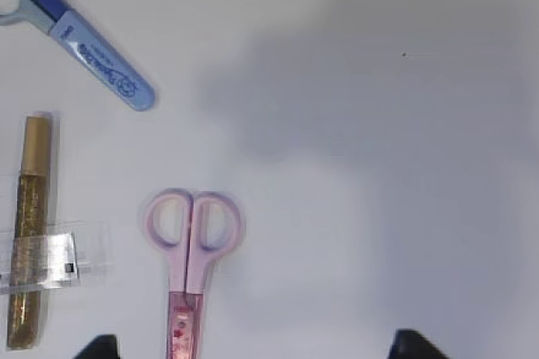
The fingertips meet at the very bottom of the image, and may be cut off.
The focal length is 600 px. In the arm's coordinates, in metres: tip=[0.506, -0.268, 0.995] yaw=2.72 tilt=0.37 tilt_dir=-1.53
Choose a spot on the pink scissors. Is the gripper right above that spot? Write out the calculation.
Pink scissors: at (184, 306)
Going straight down, the gripper lands at: (308, 234)
Offset right in the image ≈ -0.067 m
Offset up in the image ≈ -0.040 m
Image right, in the arm's axes = (cos(yaw), sin(yaw)) = (cos(2.72), sin(2.72)) = (-0.912, 0.409)
Image up, in the arm's axes = (-sin(yaw), cos(yaw)) = (-0.409, -0.912)
Move = offset right · image right + offset up · image up = -0.067 · (-0.912, 0.409) + (-0.040) · (-0.409, -0.912) = (0.077, 0.009) m
Goal = tip + move = (0.506, -0.268) + (0.077, 0.009) = (0.583, -0.259) m
Length of the move = √(0.077² + 0.009²) = 0.078 m
Lined up (within 0.02 m)? 0.078 ≥ 0.02, so no
